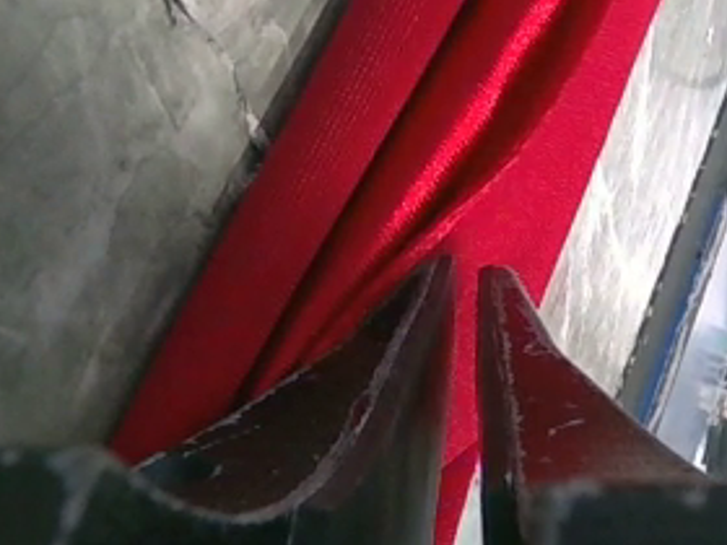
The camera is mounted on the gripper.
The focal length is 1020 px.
From the lens, the spot at (460, 172) is about 5.3 inches away.
From the lens, the spot at (240, 403) is about 4.1 inches away.
From the lens, the spot at (315, 227) is about 4.4 inches away.
